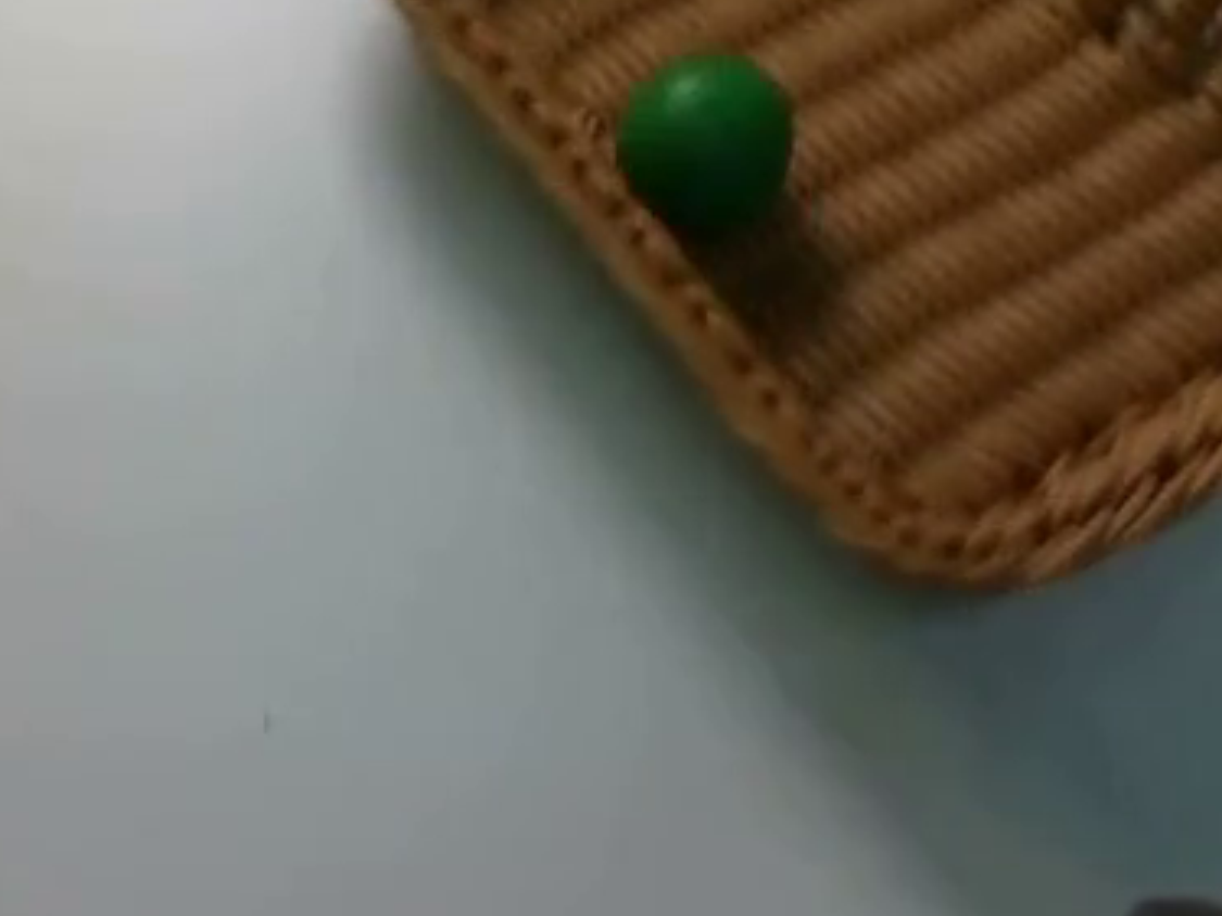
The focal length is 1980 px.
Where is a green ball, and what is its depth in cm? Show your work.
Location: (705, 138)
Edge pixels: (703, 57), (703, 233)
Apparent span = 233 - 57 = 176 px
Physical span ~ 4.1 cm
Distance from the camera = focal length * physical span / apparent span = 1980 * 4.1 / 176 = 46.1 cm
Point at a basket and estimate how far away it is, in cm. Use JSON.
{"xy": [1155, 171], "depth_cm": 50.0}
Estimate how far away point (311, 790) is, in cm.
44.5
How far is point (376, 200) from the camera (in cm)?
51.4
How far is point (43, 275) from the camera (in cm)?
50.5
